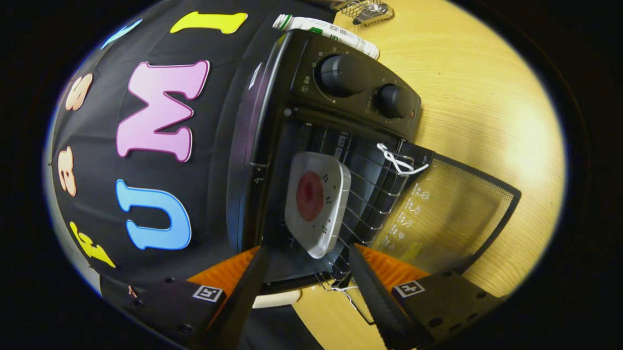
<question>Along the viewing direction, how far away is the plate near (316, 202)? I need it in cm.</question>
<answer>~24.4 centimetres</answer>
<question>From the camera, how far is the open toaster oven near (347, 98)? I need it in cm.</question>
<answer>~12.2 centimetres</answer>
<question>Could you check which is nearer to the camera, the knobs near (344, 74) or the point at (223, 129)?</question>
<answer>the knobs near (344, 74)</answer>
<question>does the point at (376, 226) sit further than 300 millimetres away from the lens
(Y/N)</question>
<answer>N</answer>
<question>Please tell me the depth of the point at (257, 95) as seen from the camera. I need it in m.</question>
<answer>~0.110 metres</answer>
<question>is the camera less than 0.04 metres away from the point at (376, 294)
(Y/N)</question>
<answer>N</answer>
